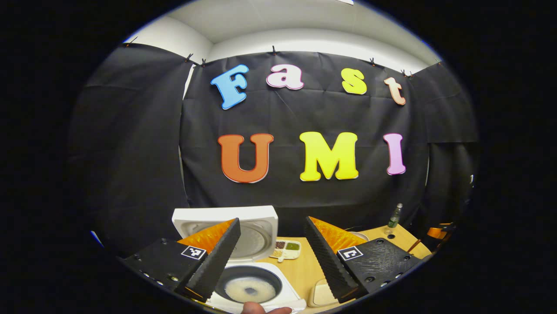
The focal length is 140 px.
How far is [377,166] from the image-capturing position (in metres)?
0.661

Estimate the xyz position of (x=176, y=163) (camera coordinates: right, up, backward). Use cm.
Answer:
(-58.2, -3.2, -64.2)

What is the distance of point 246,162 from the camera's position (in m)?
0.736

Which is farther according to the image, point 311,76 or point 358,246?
point 311,76

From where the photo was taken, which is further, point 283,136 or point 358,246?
point 283,136

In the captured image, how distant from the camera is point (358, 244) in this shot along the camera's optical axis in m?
0.068

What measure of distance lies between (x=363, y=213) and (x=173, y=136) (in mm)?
1240

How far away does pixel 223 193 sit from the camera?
0.729 meters

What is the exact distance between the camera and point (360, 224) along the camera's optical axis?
669 millimetres

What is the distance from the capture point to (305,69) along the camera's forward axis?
0.697 meters

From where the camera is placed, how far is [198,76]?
702 mm

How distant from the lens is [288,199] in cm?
71.1

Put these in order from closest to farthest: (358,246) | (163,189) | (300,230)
(358,246), (163,189), (300,230)

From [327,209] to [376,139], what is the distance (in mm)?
543

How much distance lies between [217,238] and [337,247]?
0.097 m

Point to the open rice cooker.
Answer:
(248, 279)

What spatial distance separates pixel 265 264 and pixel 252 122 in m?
0.788

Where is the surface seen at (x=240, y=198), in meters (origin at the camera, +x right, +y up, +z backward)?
(-0.205, -0.249, -0.729)
